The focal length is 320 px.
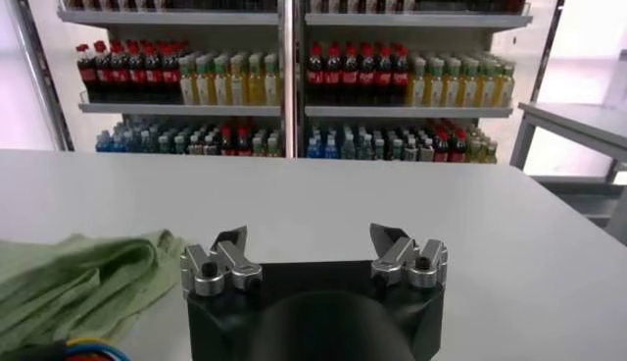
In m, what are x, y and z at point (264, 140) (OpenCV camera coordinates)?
(-0.246, -0.190, 1.491)

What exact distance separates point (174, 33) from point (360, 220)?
1.547 meters

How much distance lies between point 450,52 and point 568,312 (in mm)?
1546

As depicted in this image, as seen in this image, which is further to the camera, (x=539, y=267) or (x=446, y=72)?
(x=446, y=72)

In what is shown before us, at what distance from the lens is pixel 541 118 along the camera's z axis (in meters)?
1.073

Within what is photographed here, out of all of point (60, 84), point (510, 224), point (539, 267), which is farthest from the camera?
point (60, 84)

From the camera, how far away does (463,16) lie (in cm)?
121.7

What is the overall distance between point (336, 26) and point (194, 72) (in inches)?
26.41

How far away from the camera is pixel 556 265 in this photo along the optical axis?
0.342 metres

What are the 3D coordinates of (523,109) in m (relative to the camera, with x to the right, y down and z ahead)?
(0.744, -0.260, 1.146)

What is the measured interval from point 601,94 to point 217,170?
7.504ft

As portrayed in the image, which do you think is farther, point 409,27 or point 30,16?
point 409,27

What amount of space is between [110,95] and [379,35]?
49.34 inches

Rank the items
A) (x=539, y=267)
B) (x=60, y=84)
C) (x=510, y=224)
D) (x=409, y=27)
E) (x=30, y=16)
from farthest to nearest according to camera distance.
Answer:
(x=60, y=84), (x=409, y=27), (x=30, y=16), (x=510, y=224), (x=539, y=267)

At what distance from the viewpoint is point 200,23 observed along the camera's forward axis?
1.250 metres

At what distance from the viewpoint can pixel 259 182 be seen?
0.512m

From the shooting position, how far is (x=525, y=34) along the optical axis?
154.5 centimetres

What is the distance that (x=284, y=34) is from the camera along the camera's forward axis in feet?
3.808

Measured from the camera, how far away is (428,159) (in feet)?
4.673

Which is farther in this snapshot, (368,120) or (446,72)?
(368,120)

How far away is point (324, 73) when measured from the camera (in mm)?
1339

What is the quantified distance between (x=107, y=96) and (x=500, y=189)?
155.6cm

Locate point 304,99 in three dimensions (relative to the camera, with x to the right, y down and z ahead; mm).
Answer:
(-54, -343, 1343)
